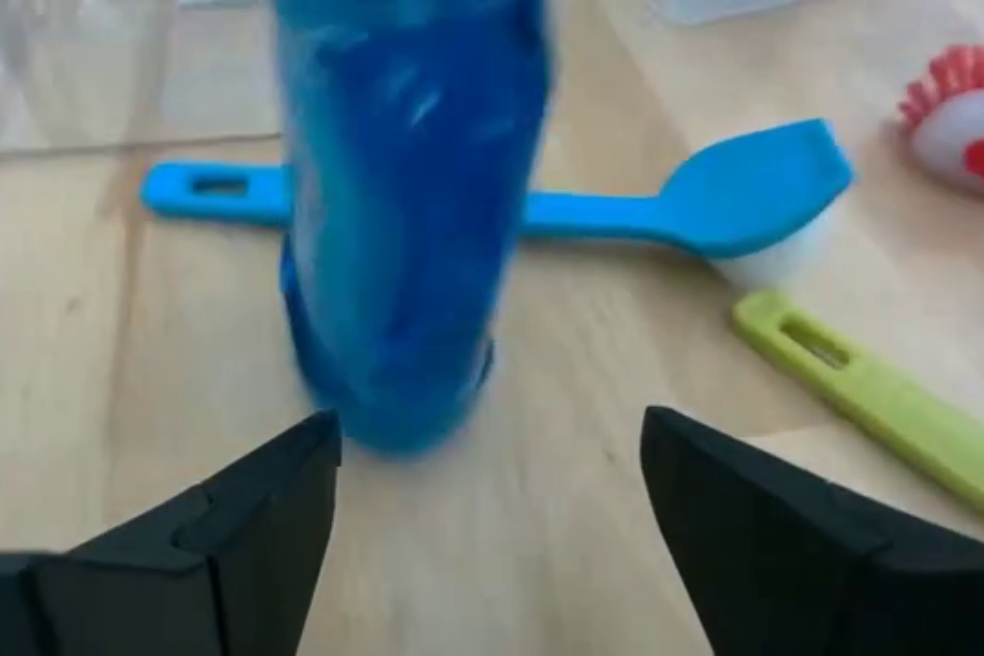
[request] If the yellow-green brush handle seen at [933, 436] were moved to the opposite side of the gripper, would it then be to the right of the gripper from the camera's view?
[reply] no
[request] Of the red brush seen at [955, 110] or the blue brush seen at [740, 201], which would a right-moving sweep hit last?
[reply] the red brush
[request] If the two vertical halves of the frame changed places, would the blue brush seen at [740, 201] be found to the right of the centre line?
[reply] no
[request] Suppose the yellow-green brush handle seen at [933, 436] gets flicked horizontally so it crosses the whole picture before leaving. Does it go left or right?
[reply] left
[request] If the camera had to face away from the red brush seen at [955, 110], which way would it rotate, left or right?
[reply] left
[request] Ranking the objects by how close they appear to the image's bottom edge, closest first, does the yellow-green brush handle seen at [933, 436] rank above the blue brush seen at [740, 201]?
[reply] yes
